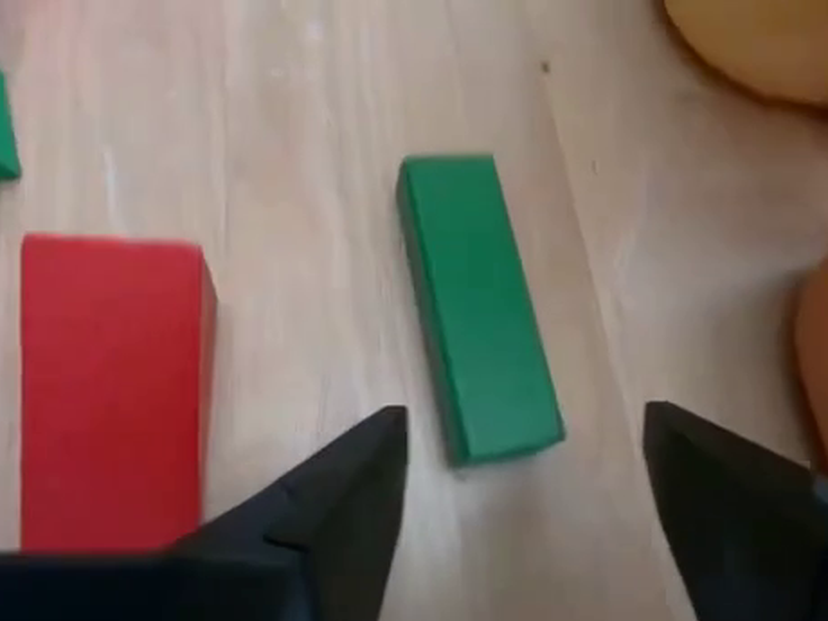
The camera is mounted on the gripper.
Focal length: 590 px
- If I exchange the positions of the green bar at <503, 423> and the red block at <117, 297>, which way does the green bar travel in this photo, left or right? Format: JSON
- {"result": "left"}
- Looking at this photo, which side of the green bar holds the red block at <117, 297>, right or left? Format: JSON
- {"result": "left"}
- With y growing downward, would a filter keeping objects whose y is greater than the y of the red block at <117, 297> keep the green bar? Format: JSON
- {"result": "yes"}
